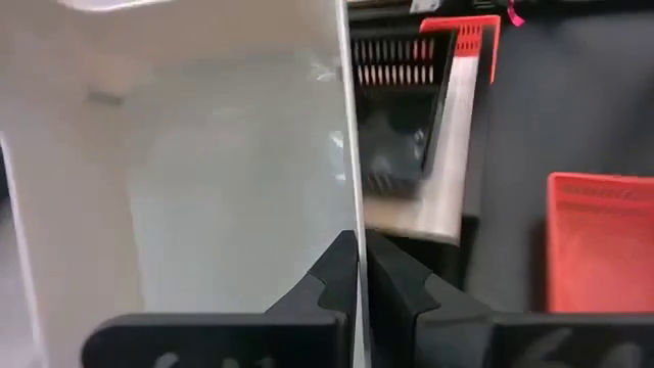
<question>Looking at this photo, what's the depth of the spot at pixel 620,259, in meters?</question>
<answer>0.325 m</answer>
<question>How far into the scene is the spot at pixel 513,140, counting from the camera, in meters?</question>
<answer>0.436 m</answer>
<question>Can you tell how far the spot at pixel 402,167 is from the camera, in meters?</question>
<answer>0.279 m</answer>
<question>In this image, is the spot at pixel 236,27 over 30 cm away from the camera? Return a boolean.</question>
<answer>false</answer>
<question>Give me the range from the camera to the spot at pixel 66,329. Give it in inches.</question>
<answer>6.1 in</answer>
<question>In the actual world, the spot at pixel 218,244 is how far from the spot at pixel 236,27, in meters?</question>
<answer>0.110 m</answer>
